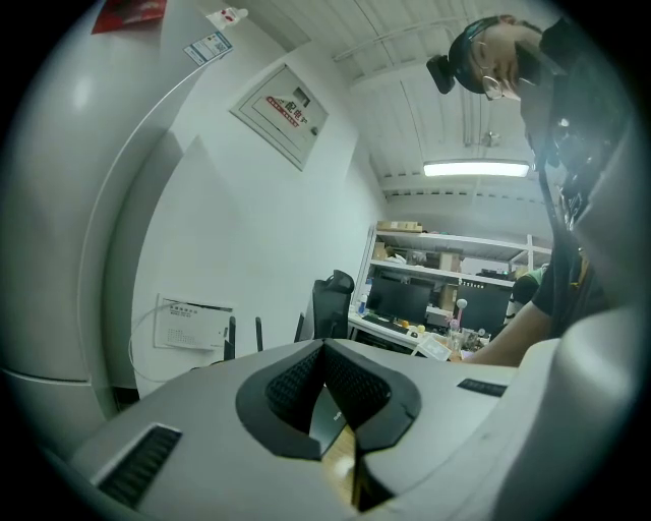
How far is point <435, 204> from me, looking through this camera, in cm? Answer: about 216 centimeters
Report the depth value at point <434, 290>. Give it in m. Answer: about 1.88 meters
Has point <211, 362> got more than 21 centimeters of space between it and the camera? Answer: yes
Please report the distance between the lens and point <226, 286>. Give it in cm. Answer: about 58 centimeters
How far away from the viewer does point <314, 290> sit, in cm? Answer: about 102 centimeters
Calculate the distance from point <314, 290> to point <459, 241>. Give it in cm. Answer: about 174 centimeters
